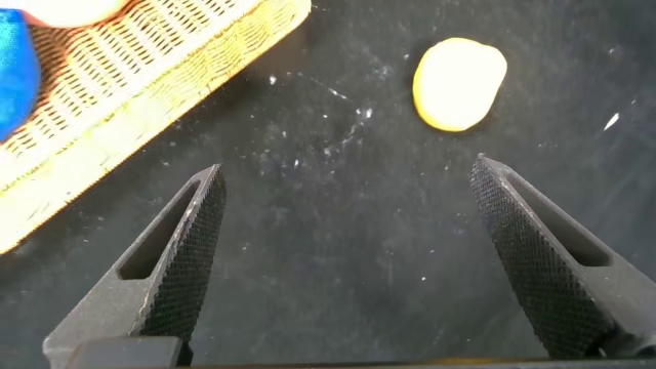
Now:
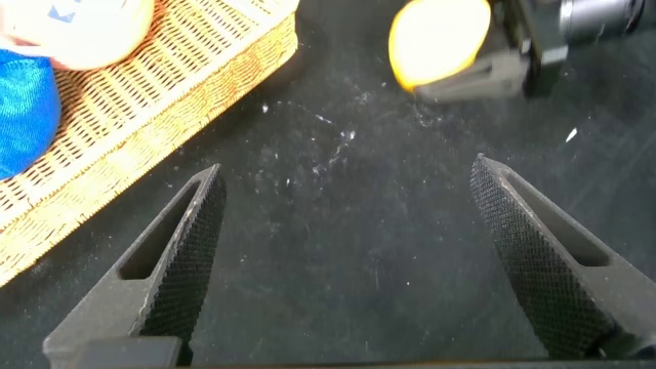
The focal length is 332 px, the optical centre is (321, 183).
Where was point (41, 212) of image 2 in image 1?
[22, 189]
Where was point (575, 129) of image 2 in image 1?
[616, 115]
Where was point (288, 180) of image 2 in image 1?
[296, 162]
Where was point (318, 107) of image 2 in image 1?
[332, 80]
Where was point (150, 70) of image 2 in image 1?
[143, 30]
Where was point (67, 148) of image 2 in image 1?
[50, 117]
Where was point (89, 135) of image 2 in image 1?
[75, 104]
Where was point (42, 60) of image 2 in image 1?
[13, 14]
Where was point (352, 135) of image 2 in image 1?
[368, 113]
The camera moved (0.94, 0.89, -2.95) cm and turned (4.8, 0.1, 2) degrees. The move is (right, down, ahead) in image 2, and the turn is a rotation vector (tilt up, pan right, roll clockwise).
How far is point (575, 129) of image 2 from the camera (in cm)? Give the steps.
Match in image 1: (616, 115)
Lens distortion: small
Without the rotation = (616, 115) rotated by (-4.8, -0.1, -2) degrees = (609, 134)
Disparity in x = 609 − 575 = 34 px
Pixels from centre = 609 − 321 = 288 px
Depth = (focal length × move right − pixels from centre × move ahead) ÷ disparity = (332 × 0.94 − 288 × (-2.95)) ÷ 34 = (312.08 − (-849.6)) ÷ 34 = 1161.68 ÷ 34 = 34.2 cm
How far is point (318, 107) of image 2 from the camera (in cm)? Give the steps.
Match in image 1: (332, 80)
Lens distortion: small
Without the rotation = (332, 80) rotated by (-4.8, -0.1, -2) degrees = (328, 109)
Disparity in x = 328 − 318 = 10 px
Pixels from centre = 328 − 321 = 7 px
Depth = (focal length × move right − pixels from centre × move ahead) ÷ disparity = (332 × 0.94 − 7 × (-2.95)) ÷ 10 = (312.08 − (-20.65)) ÷ 10 = 332.73 ÷ 10 = 33.3 cm
